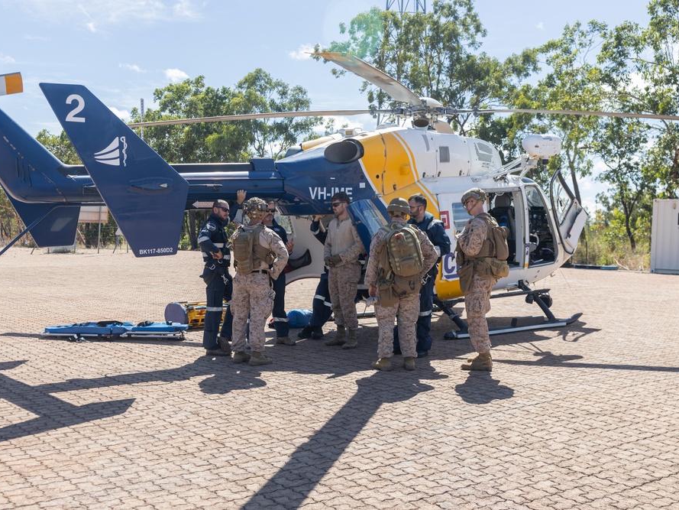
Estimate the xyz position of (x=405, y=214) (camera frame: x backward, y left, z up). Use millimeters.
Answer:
(-7118, -730, 451)

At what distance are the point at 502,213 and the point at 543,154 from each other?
120 cm

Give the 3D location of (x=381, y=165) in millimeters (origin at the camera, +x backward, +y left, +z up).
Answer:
(-9017, -592, 1261)

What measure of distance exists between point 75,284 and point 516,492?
48.5 ft

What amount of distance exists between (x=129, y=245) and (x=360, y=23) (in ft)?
111

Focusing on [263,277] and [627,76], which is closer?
[263,277]

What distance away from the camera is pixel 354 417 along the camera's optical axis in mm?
5274

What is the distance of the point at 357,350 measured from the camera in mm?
8149

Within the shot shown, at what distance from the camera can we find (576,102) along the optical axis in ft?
96.1

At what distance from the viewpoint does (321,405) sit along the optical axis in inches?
221

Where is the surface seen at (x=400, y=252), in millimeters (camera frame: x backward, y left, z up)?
(-6776, -647, 24)

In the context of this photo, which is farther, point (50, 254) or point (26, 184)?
point (50, 254)

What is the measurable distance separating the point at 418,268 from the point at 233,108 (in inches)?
1362

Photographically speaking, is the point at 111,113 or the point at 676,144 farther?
the point at 676,144

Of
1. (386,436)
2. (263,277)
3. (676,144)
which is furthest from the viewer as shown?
(676,144)

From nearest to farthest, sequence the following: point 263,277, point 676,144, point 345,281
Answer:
point 263,277, point 345,281, point 676,144

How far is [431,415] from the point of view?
5376mm

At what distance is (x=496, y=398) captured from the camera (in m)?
5.92

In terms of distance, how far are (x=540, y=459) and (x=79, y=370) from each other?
4.76m

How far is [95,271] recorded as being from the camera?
67.6 feet

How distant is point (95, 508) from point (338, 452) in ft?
5.50

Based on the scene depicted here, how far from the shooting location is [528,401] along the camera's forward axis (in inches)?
229

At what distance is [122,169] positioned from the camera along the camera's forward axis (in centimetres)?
717
